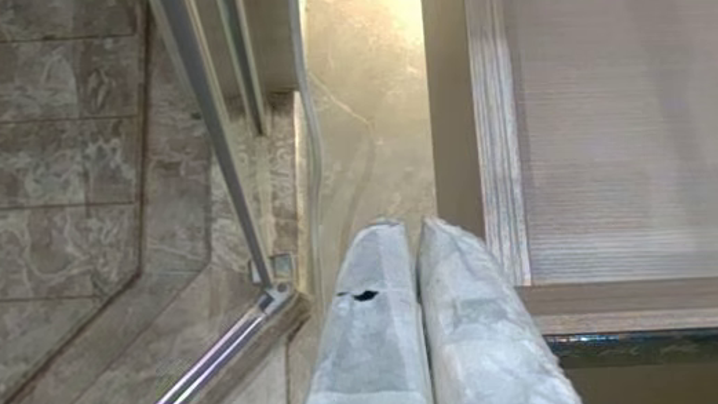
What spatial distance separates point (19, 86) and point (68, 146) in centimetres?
5.7

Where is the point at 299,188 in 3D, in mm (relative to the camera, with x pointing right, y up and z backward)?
(-39, 8, -587)

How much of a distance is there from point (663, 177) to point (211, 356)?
0.914ft

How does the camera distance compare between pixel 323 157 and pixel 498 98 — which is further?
pixel 323 157

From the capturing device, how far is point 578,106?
0.423 metres

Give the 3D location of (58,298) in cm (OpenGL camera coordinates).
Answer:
(-18.9, -6.1, -55.7)

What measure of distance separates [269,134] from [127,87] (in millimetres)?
107

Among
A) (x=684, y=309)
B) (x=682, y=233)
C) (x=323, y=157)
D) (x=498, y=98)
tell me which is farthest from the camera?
(x=323, y=157)

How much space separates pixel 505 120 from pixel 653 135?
0.142m

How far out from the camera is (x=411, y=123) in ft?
2.046

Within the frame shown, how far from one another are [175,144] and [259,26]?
4.93 inches

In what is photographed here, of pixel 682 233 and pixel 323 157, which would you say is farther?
pixel 323 157

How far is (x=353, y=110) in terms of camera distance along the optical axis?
629 millimetres

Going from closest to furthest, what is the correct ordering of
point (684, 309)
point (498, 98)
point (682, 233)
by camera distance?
point (684, 309) < point (498, 98) < point (682, 233)

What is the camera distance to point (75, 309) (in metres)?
0.555

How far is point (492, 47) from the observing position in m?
0.317

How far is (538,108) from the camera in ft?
1.384

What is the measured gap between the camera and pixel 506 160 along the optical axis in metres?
0.302

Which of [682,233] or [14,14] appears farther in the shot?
[14,14]

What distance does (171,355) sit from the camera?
0.540 metres

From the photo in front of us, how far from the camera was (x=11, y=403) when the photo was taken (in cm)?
53.0

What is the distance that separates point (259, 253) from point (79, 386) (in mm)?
141

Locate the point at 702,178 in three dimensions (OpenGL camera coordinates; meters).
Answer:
(0.154, 0.010, -0.414)
